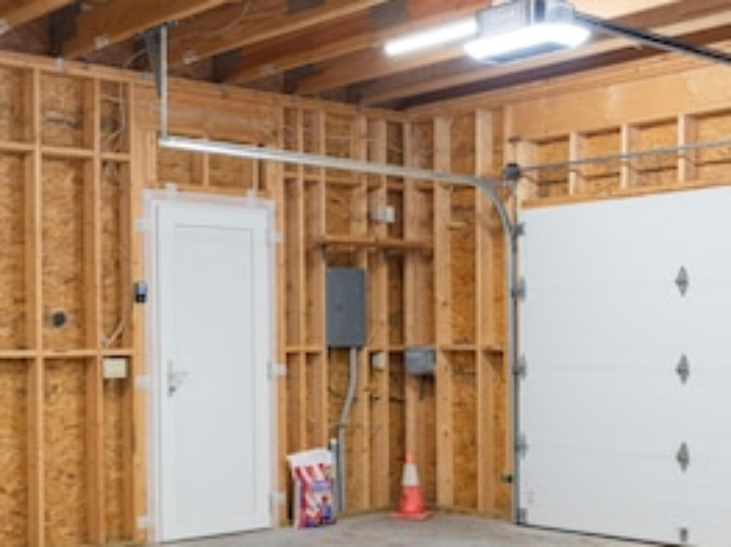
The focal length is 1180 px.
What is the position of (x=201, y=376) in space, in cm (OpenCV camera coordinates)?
(-119, 75, 849)

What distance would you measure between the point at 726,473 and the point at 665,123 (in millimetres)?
2483

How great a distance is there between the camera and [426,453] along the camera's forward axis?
9.97 m

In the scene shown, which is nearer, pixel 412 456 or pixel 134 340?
pixel 134 340

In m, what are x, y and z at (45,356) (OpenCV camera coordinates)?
(-2.11, 0.55, 7.70)

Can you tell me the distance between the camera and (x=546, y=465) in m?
8.85

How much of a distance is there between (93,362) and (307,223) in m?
2.24

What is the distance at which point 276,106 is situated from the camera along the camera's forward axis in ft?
30.1

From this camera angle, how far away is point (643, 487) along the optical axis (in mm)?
8255

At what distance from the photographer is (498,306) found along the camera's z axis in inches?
371

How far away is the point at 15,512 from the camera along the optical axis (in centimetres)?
758

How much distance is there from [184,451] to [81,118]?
2.43 meters

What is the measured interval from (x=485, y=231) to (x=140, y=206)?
2836mm

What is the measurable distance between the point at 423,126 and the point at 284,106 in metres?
1.38

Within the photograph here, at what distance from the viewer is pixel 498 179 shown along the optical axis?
31.0 ft

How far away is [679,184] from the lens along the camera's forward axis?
8.21m

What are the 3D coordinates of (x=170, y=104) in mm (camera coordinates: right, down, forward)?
(-1401, -1211, 8523)

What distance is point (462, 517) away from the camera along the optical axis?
9.36 metres

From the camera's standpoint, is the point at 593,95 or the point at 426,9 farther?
the point at 593,95

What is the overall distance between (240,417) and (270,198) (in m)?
1.69

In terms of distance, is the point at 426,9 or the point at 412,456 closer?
the point at 426,9
